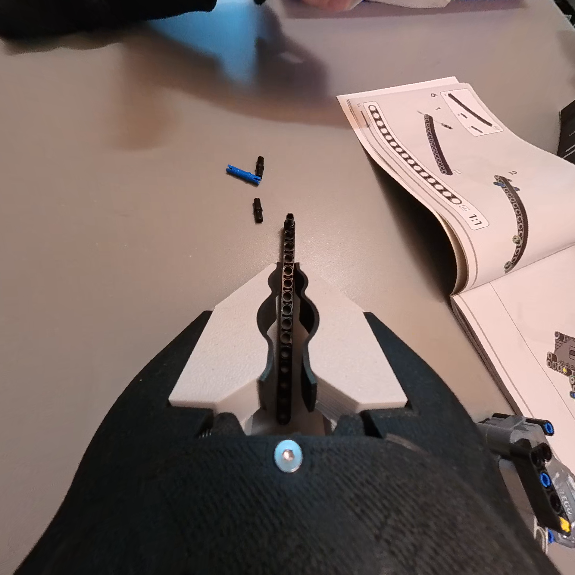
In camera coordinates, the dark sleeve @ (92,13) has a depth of 182 millimeters.
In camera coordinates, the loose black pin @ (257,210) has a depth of 159 millimeters.
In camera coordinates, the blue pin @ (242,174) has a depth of 166 millimeters.
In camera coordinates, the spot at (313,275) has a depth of 117 millimeters.
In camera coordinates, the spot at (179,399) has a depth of 64 millimeters.
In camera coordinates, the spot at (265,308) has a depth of 100 millimeters.
